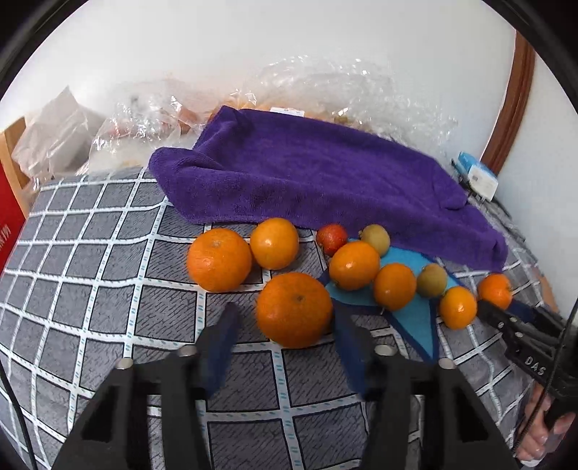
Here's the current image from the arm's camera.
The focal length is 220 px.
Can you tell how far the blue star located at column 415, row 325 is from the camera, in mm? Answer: 134mm
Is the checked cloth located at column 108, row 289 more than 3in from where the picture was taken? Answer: yes
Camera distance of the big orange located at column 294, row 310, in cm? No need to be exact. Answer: 10cm
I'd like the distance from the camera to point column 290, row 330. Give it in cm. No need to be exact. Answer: 10cm
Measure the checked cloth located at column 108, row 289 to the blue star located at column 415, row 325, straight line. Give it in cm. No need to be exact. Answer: 22cm
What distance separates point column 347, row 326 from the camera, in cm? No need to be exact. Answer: 9cm
